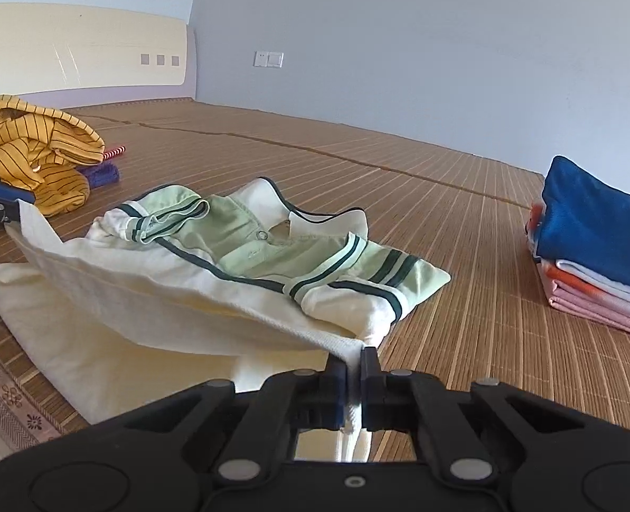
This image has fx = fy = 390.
Input: Which one is deeper in the image, the spot at pixel (100, 78) or the spot at pixel (282, 391)?
[A] the spot at pixel (100, 78) [B] the spot at pixel (282, 391)
Output: A
Input: Estimate the distance between the camera and the spot at pixel (198, 139).
[A] 3.1 feet [B] 1.7 feet
Output: A
Input: Looking at this photo, is the spot at pixel (443, 102) or the spot at pixel (249, 96) farther from where the picture was taken?
[A] the spot at pixel (249, 96) [B] the spot at pixel (443, 102)
Output: A
Input: From the viewpoint of this shot, is the spot at pixel (414, 232) under 0.87 feet away?
[A] Yes [B] No
Output: B
Input: How far does the spot at pixel (609, 62) lie from the point of view of this shot?
[A] 4.0 feet [B] 13.9 feet [C] 7.5 feet
Output: A
